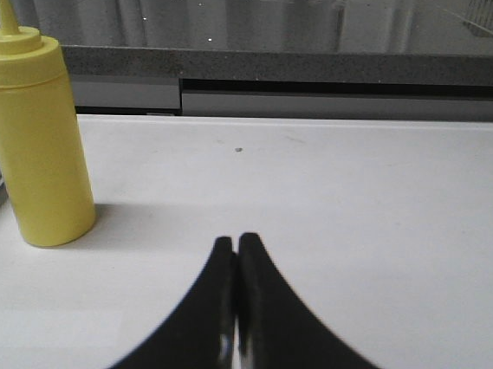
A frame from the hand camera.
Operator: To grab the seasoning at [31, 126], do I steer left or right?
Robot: Left.
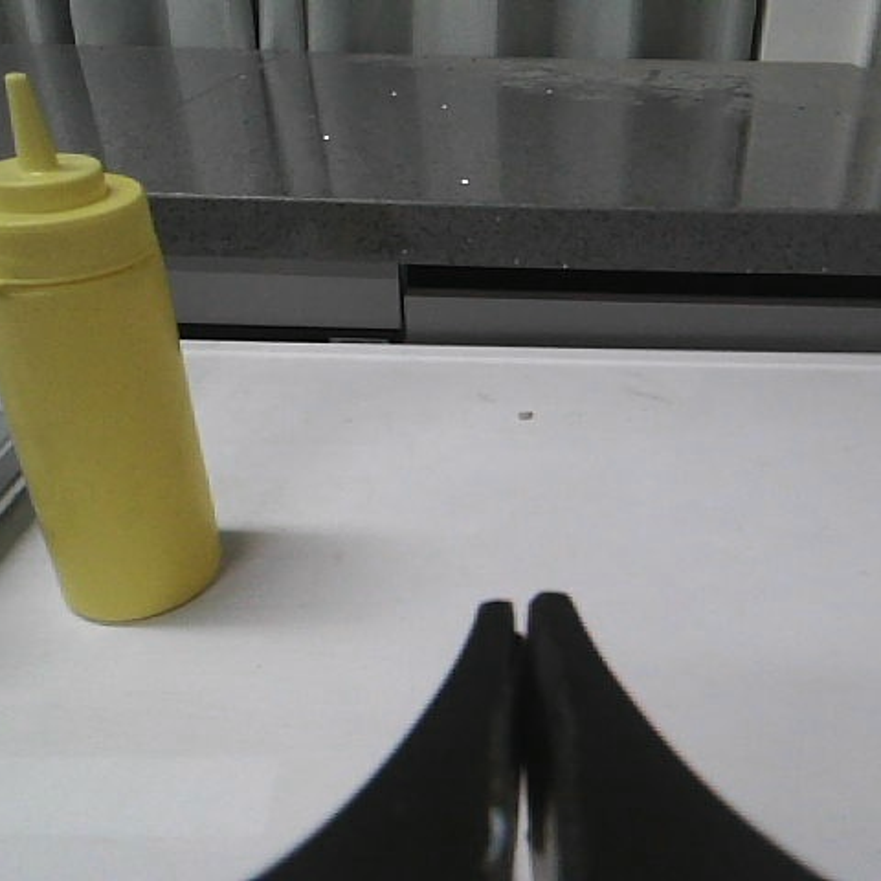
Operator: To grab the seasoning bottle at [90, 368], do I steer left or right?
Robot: Left.
